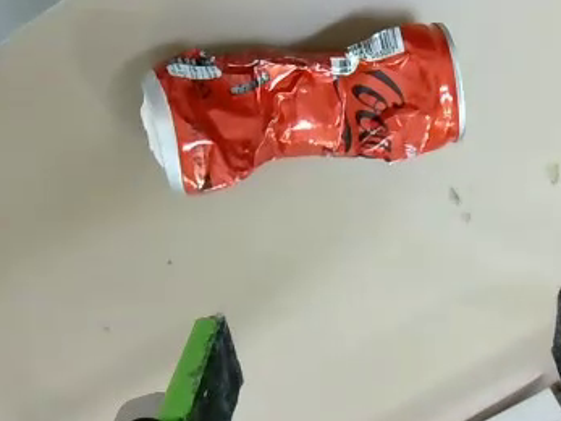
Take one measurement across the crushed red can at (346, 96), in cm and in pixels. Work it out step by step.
Physical size ≈ 12.1 cm
Opposite edges: (144, 129), (459, 78)
Size in the image = √((459 - 144)² + (129 - 78)²) = 319 px
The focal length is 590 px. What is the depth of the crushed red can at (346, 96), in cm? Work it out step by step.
Depth = focal length · physical size / size in the image = 590 · 12.1 / 319 = 22.4 cm
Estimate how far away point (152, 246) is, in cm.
28.0
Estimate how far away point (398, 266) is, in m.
0.30
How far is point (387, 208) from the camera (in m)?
0.29
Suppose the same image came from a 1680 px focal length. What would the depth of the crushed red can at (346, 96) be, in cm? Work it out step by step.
Depth = focal length · physical size / size in the image = 1680 · 12.1 / 319 = 63.7 cm
